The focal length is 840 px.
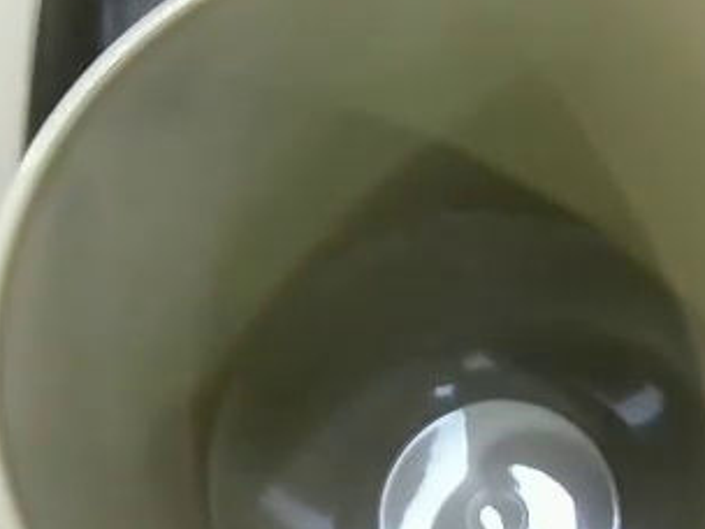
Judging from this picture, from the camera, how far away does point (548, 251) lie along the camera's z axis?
162mm

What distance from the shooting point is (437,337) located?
175 millimetres

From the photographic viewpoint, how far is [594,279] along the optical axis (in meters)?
0.160

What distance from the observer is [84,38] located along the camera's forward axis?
0.315 m

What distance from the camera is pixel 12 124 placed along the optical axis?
30.0cm

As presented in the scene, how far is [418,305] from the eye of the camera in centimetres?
17.2

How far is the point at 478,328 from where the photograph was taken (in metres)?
0.173
